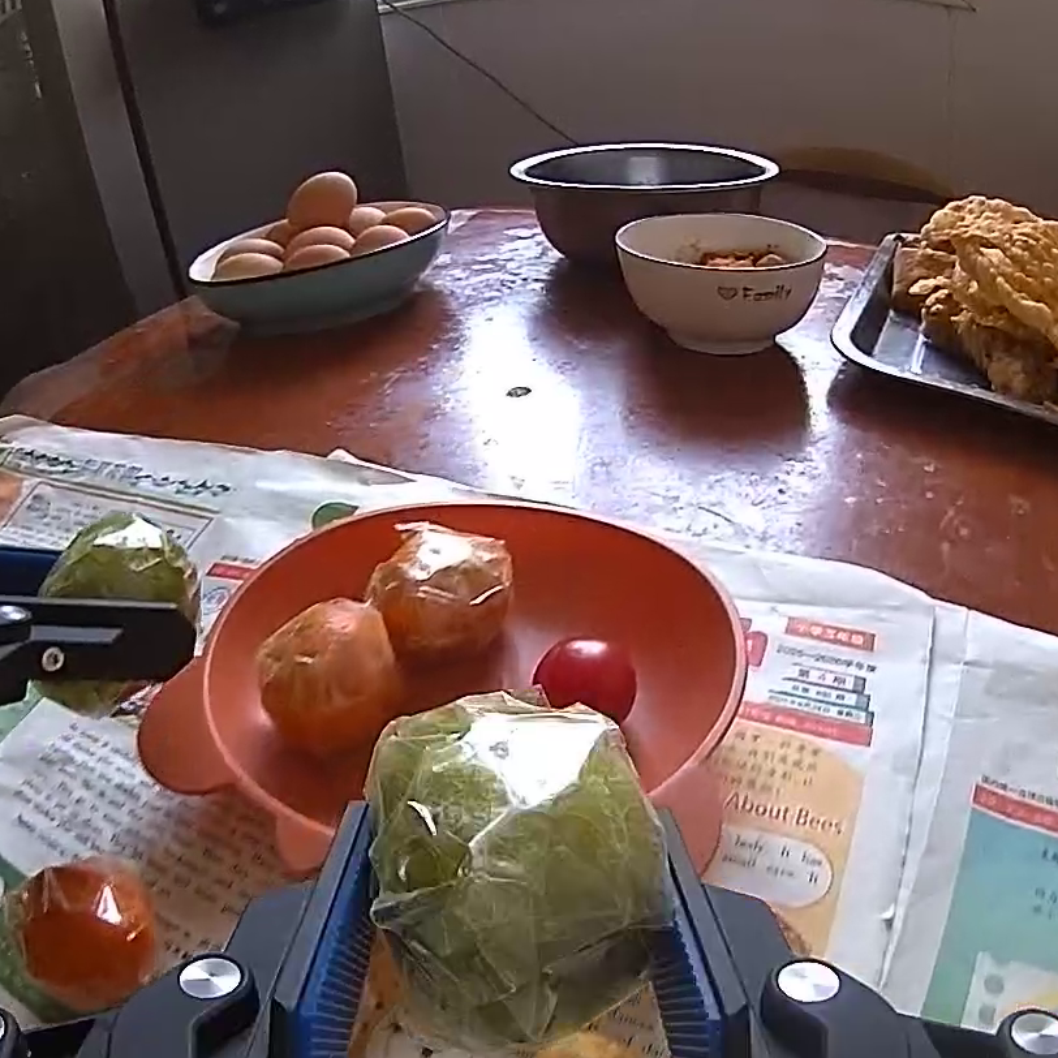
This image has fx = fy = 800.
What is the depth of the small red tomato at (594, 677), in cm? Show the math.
Real size ~ 2.7 cm
Endpoints: (538, 663), (636, 688)
Size in the image = sqrt((636 - 538)**2 + (688 - 663)**2) = 101 px
Distance from the camera = focal length * real size / size in the image = 800 * 2.7 / 101 = 21.4 cm
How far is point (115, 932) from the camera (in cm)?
15.9
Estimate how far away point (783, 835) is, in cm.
19.2
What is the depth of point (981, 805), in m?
0.19
